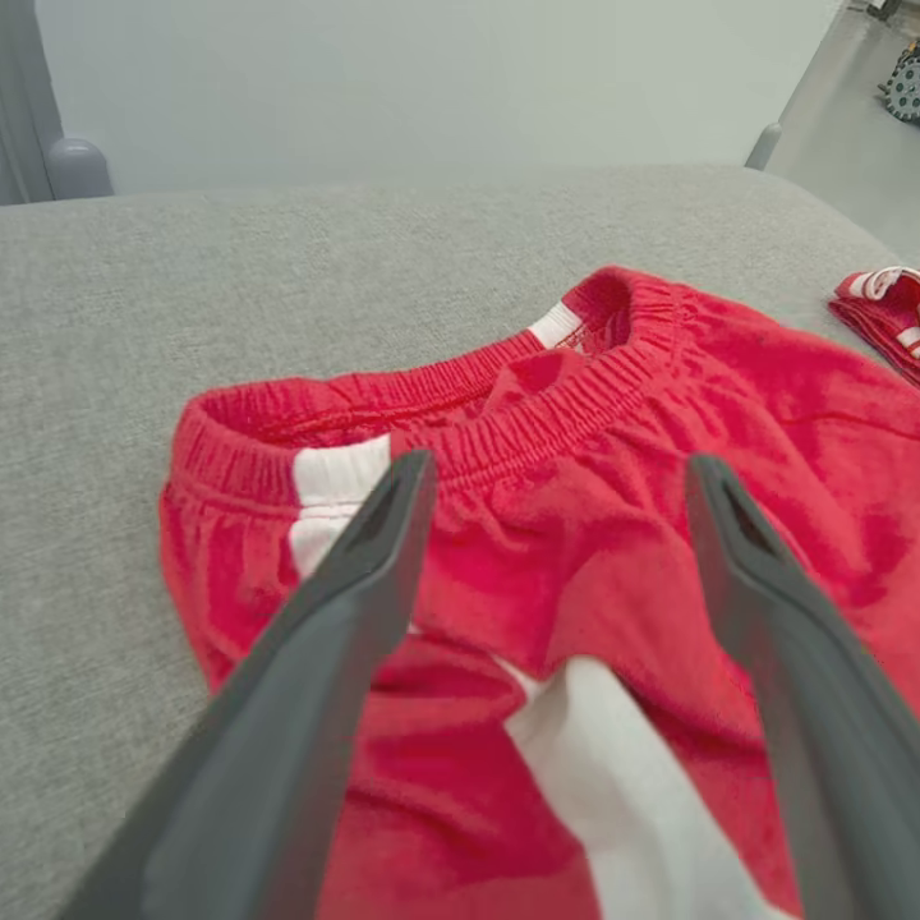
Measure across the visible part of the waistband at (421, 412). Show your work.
True size ~ 14.7 cm
Edges: (191, 484), (682, 332)
Size in the image = sqrt((682 - 191)**2 + (484 - 332)**2) = 514 px
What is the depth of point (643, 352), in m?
0.188
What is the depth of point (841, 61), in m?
2.643
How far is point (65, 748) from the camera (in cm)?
13.0
